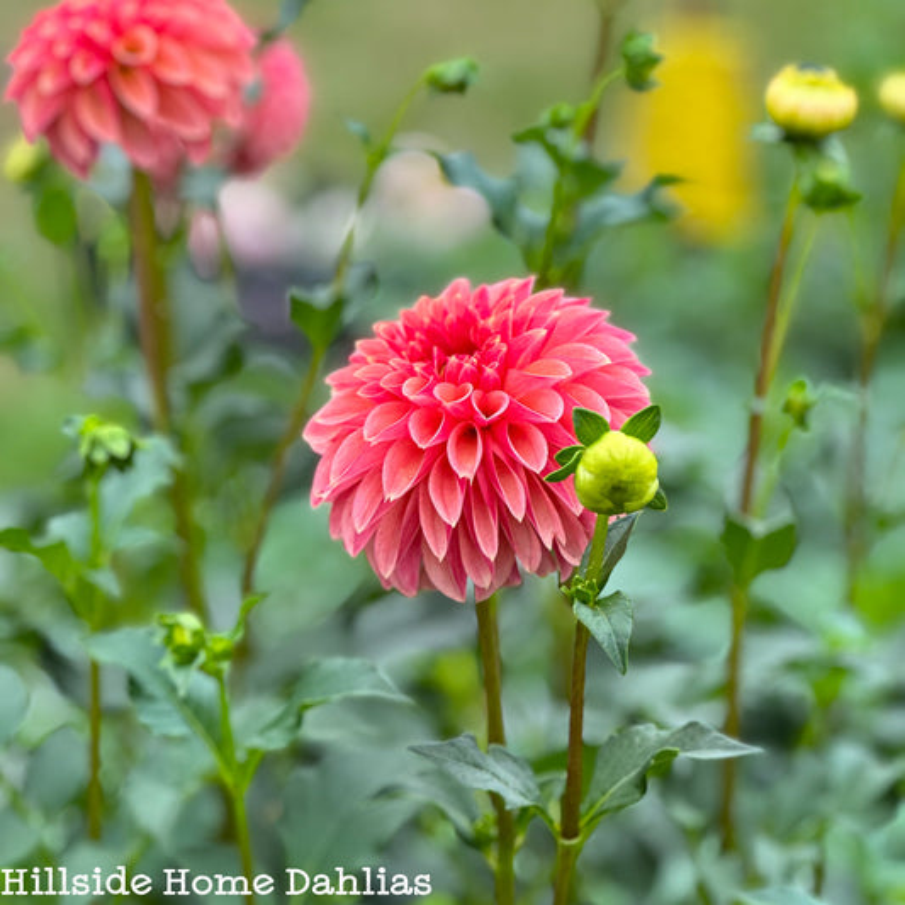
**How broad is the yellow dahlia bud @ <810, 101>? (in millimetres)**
33 millimetres

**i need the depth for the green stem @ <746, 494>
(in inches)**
31 inches

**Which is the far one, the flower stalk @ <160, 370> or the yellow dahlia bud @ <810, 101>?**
The flower stalk

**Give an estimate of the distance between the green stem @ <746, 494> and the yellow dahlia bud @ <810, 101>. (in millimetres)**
156 millimetres

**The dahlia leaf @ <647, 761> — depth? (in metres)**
0.64 metres

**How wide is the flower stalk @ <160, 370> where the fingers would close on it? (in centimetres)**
1 centimetre

